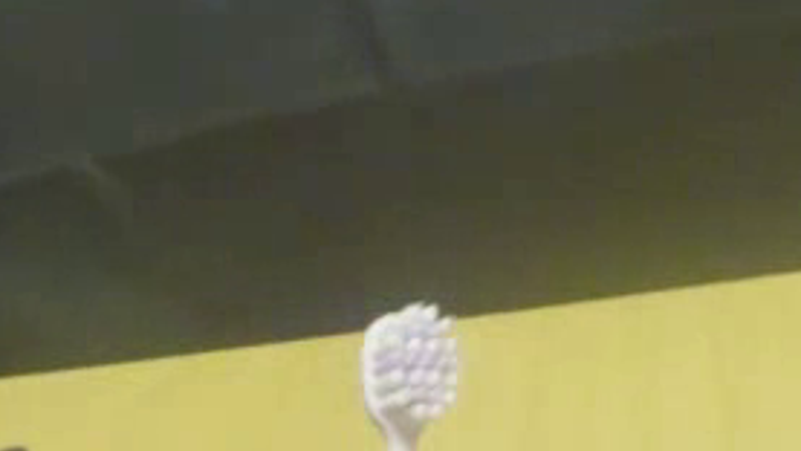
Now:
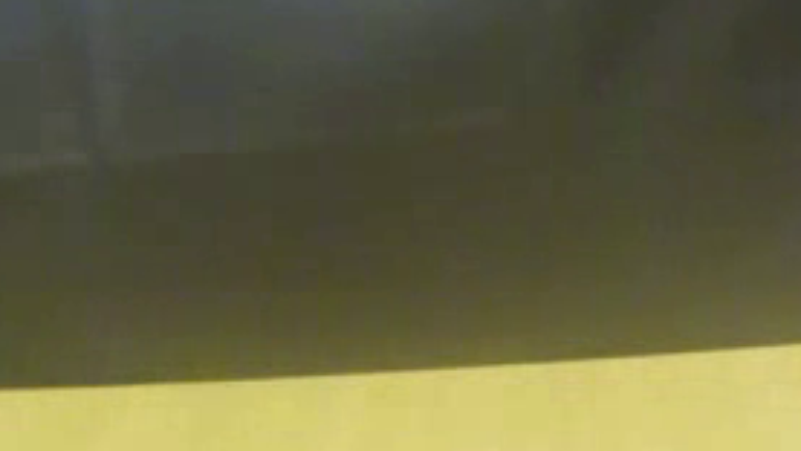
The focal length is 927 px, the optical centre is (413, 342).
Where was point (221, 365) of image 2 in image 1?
[545, 290]
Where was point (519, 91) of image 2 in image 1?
out of view
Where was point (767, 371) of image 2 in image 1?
out of view
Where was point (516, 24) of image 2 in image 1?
out of view
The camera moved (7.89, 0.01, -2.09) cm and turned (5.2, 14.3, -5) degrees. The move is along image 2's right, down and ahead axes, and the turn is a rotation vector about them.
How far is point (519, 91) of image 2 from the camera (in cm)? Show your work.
Match in image 1: out of view, so can't triangulate
Estimated depth ≈ 59.1 cm
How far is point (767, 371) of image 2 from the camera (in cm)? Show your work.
Match in image 1: out of view, so can't triangulate
Estimated depth ≈ 62.6 cm
